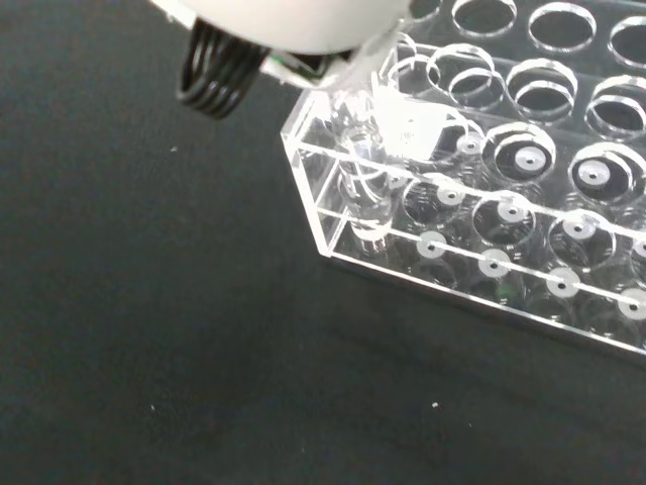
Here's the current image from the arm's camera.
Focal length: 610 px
Q1. I want the one farther from the camera, the surface at (156, 88) or the rack at (526, 232).
A1. surface at (156, 88)

Q2. Distance of the surface at (196, 364) relative to the rack at (526, 232) (inches)? Round it.
A2. 5

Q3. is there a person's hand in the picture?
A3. no, there's no hand in view.

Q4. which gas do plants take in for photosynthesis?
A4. carbon dioxide

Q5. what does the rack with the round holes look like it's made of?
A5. clear plastic, probably acrylic

Q6. Estimate how far from the lens the surface at (196, 364) is. (in inches) Round it.
A6. 9

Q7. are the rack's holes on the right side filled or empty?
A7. they're empty.

Q8. Assess if the surface at (28, 316) is at a larger distance from the camera than the surface at (287, 411).
A8. Yes.

